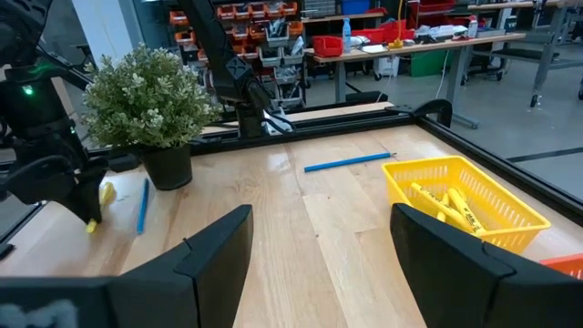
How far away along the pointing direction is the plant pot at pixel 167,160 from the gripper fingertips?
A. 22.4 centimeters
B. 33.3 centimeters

B

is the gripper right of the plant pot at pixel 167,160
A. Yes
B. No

A

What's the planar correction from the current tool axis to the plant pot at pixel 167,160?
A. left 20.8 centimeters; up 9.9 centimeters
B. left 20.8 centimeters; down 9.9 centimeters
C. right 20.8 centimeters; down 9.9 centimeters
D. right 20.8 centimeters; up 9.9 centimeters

B

